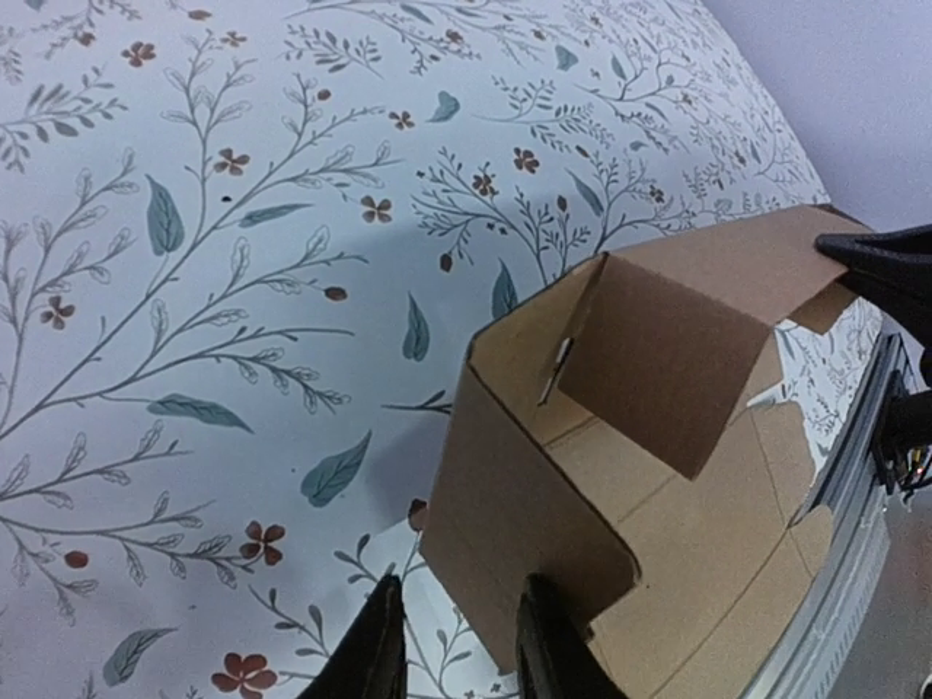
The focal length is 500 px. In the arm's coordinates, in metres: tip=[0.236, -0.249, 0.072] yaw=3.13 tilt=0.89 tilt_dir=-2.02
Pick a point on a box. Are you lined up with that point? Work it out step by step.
Box: pixel (613, 466)
Spot straight below the gripper: (462, 599)
Offset right in the image ≈ 0.111 m
Offset up in the image ≈ 0.038 m
Image right, in the arm's axes = (cos(yaw), sin(yaw)) = (cos(3.13), sin(3.13)) = (-1.000, 0.012)
Image up, in the arm's axes = (-sin(yaw), cos(yaw)) = (-0.012, -1.000)
Move = offset right * image right + offset up * image up = 0.111 * (-1.000, 0.012) + 0.038 * (-0.012, -1.000) = (-0.111, -0.037) m
Target = tip + move = (0.236, -0.249) + (-0.111, -0.037) = (0.125, -0.286) m
Length of the move = sqrt((-0.111)^2 + (-0.037)^2) = 0.117 m
Lined up (within 0.02 m)? 0.117 >= 0.02, so no
